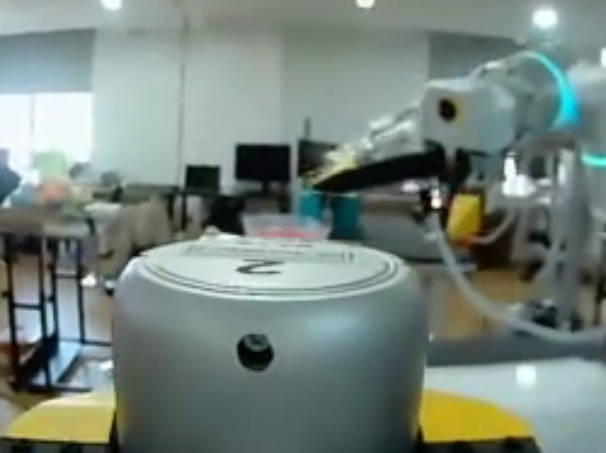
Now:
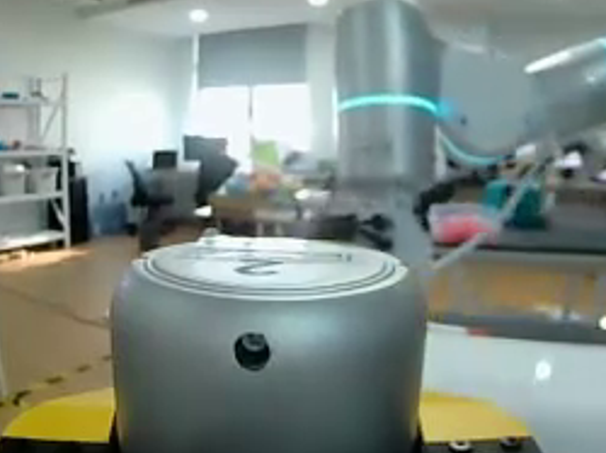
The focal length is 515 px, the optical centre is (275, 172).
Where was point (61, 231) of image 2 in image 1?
out of view
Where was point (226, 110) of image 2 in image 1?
[7, 119]
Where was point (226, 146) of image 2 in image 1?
[8, 157]
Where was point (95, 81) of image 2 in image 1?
out of view
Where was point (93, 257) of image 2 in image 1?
out of view
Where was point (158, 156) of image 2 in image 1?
out of view
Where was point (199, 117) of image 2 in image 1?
out of view
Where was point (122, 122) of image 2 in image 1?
out of view
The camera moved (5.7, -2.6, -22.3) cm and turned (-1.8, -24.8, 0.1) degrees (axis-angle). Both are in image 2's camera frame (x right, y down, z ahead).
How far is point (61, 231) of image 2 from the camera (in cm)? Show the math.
Same point in image 1: out of view, so can't triangulate
Estimated depth ≈ 489.8 cm
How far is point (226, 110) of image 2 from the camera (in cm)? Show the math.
Same point in image 1: (7, 119)
Lens distortion: too large to triangulate
Estimated depth ≈ 584.4 cm
